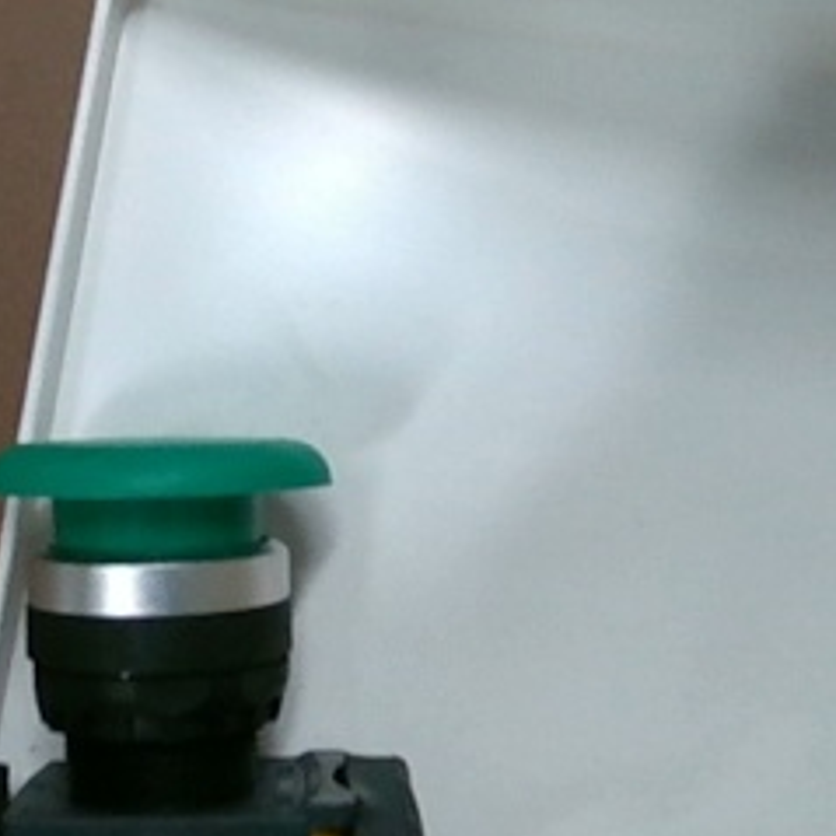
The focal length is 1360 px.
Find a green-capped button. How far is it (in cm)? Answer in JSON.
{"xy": [131, 498], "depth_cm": 14.2}
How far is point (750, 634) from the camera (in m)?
0.178
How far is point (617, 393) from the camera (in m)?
0.181
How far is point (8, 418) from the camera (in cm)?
25.8
